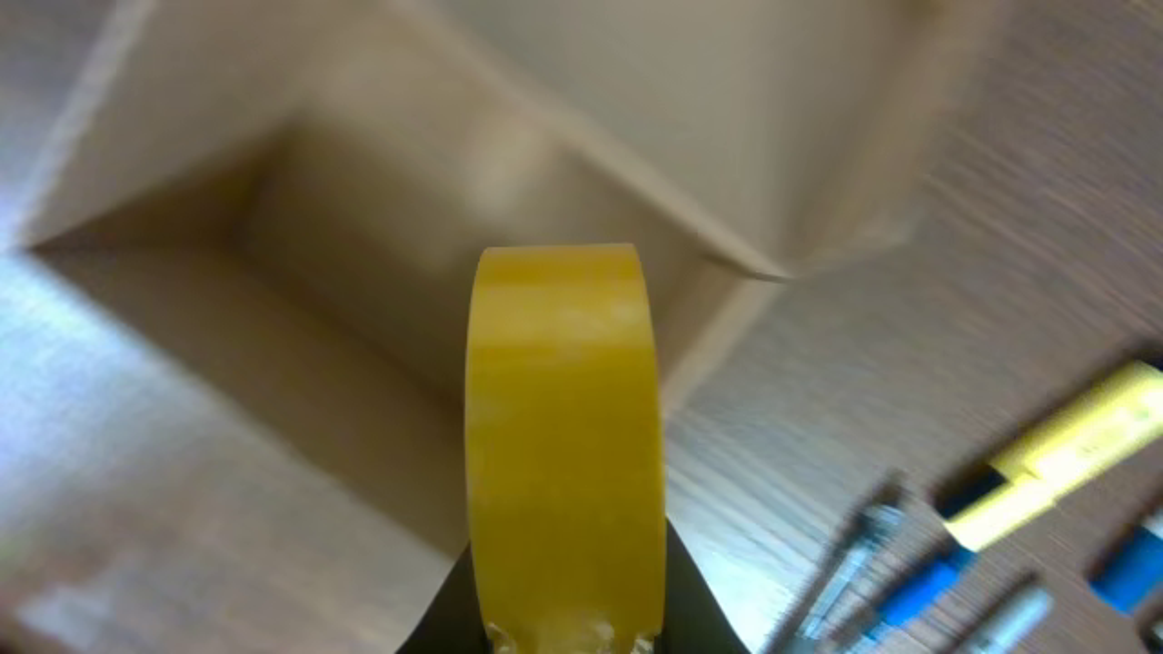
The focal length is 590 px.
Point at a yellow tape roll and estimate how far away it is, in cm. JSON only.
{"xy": [564, 429], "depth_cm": 6.7}
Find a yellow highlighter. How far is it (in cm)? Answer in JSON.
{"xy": [1103, 427], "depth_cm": 25.5}
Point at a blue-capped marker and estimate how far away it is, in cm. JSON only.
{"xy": [1129, 578], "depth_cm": 27.1}
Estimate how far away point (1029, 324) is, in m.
0.261
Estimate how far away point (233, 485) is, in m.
0.307
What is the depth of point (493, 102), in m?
0.259
